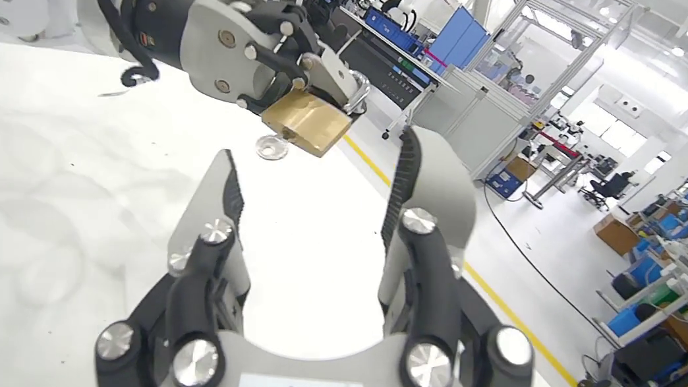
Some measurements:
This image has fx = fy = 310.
Q: Estimate the rectangular brass padlock's real width, not how big it looks in the image. Use cm. Round it. Spell it out.
A: three centimetres
Q: The rectangular brass padlock is how far from the camera? Use cm. Round it. Spell it out.
A: twenty centimetres
